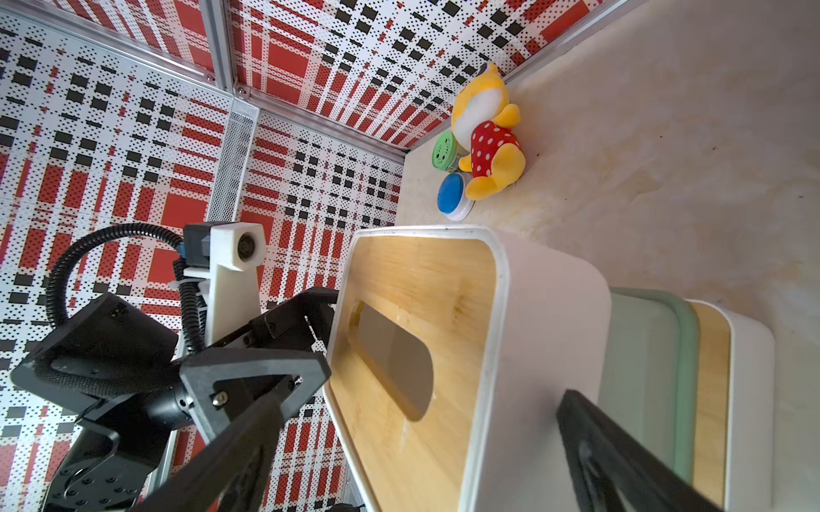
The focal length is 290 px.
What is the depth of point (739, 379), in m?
0.15
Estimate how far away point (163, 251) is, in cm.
62.4
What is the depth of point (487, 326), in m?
0.09
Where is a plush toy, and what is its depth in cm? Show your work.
Pixel: (485, 114)
Edge pixels: (477, 76), (499, 190)
Size in the image = √((499 − 477)² + (190 − 76)²) = 116 px
Real size ≈ 16.5 cm
Distance from the camera = focal length × real size ÷ size in the image = 290 × 16.5 ÷ 116 = 41.2 cm
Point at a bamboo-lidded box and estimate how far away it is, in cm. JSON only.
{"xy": [471, 321], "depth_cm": 9.7}
